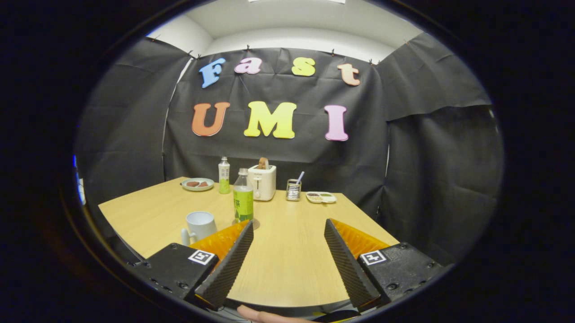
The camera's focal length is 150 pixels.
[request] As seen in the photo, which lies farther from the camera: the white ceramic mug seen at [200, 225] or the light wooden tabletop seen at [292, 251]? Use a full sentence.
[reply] Between the white ceramic mug seen at [200, 225] and the light wooden tabletop seen at [292, 251], the more distant from the lens is the light wooden tabletop.
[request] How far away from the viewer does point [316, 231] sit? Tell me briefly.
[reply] The z-distance from the camera to point [316, 231] is 0.424 meters.
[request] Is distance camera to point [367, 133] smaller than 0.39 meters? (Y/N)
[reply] N
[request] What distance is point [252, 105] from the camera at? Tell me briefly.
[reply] Point [252, 105] lies at roughly 0.967 meters from the camera.
